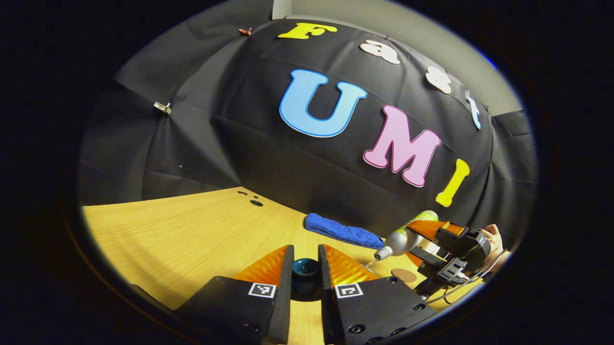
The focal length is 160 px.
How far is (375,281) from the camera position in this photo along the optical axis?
62mm

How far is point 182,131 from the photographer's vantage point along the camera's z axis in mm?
464

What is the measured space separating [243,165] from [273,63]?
588 millimetres

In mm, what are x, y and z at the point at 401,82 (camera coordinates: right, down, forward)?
(491, -572, 573)

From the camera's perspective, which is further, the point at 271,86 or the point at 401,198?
the point at 401,198

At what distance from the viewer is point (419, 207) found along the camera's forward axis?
2.131ft

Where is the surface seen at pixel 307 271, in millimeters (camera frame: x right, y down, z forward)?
(-3, 88, 103)

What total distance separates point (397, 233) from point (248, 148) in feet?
2.11

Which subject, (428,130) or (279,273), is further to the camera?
(428,130)

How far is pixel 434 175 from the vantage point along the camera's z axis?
24.23 inches

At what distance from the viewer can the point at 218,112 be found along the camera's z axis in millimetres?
560

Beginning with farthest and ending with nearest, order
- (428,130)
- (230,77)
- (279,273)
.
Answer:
1. (428,130)
2. (230,77)
3. (279,273)

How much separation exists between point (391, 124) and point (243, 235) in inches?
28.40

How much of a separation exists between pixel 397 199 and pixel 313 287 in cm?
69.4

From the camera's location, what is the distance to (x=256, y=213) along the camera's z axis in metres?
0.46

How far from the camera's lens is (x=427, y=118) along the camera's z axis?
0.59 meters

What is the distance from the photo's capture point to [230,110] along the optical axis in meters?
0.58

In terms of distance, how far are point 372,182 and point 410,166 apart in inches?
8.67

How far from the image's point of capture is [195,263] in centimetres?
13.2

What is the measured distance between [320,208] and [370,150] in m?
0.36

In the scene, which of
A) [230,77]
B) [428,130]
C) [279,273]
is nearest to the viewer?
[279,273]

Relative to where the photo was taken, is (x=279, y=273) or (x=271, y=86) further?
(x=271, y=86)

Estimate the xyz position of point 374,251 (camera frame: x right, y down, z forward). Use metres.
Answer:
(0.229, 0.306, 0.462)
